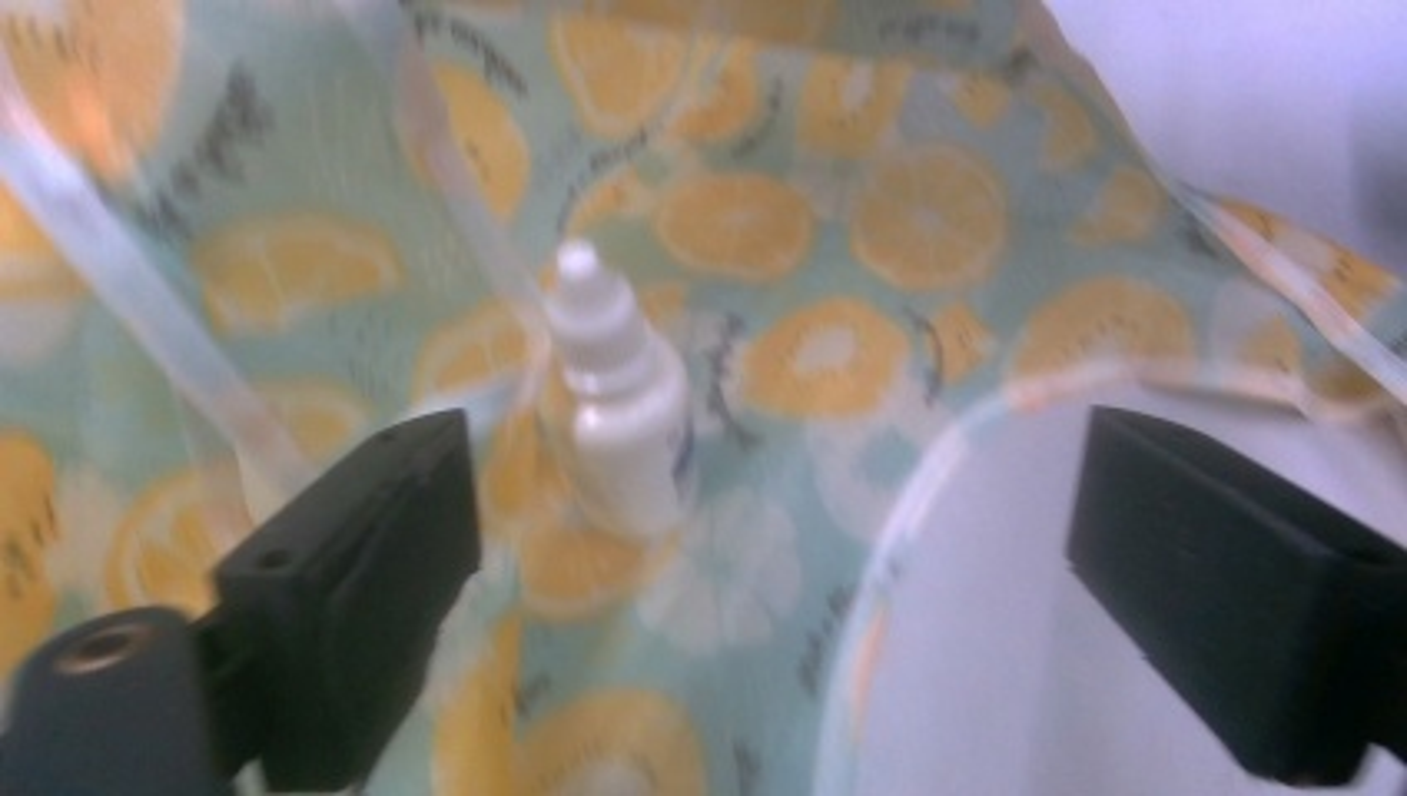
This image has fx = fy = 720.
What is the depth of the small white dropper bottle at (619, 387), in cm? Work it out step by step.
Actual span ≈ 2.3 cm
Endpoints: (574, 397), (684, 373)
Span in the image = √((684 - 574)² + (397 - 373)²) = 113 px
Depth = focal length × actual span / span in the image = 720 × 2.3 / 113 = 14.7 cm
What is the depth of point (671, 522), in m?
0.172
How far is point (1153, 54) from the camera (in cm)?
27.7
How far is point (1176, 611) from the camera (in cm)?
7.6
